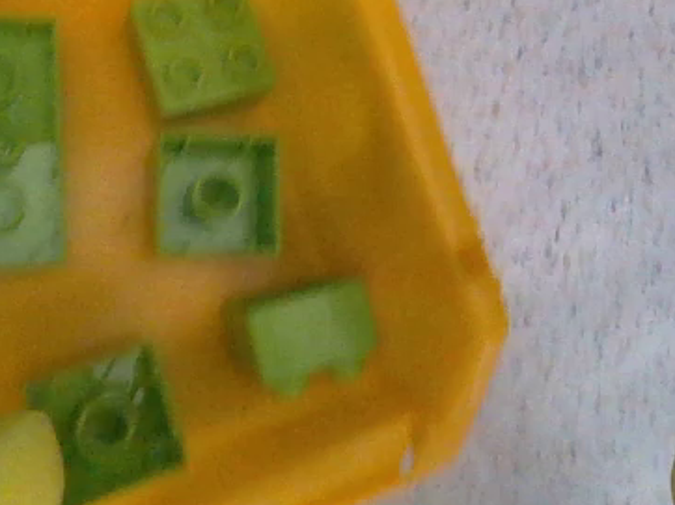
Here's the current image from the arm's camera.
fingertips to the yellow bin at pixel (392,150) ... 2.9 in
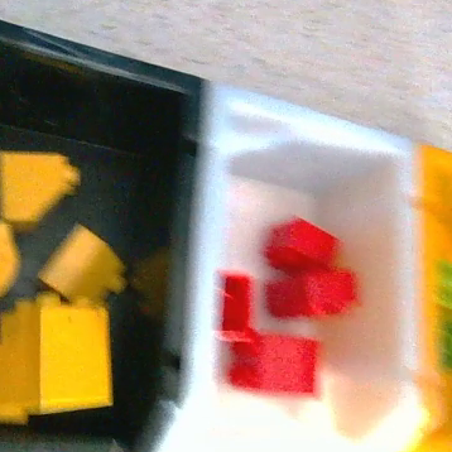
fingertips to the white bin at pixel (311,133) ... 7.1 in
